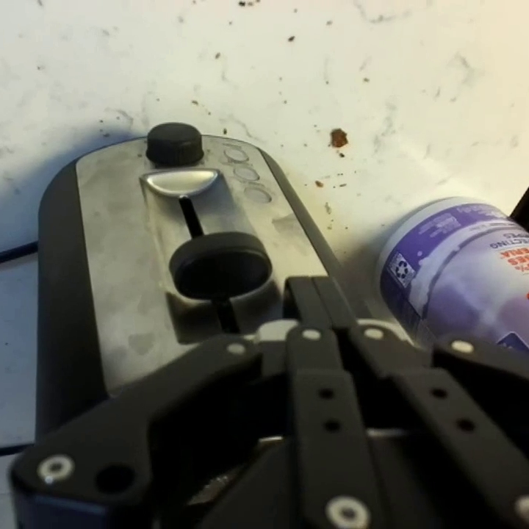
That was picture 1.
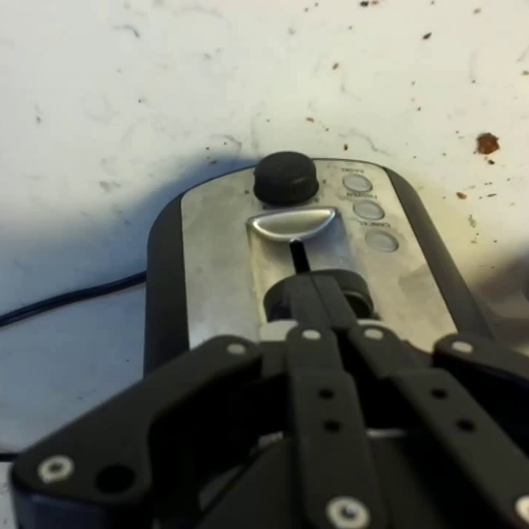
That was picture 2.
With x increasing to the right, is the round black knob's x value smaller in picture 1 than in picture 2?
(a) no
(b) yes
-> b
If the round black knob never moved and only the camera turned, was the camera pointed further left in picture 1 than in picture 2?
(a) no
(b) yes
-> a
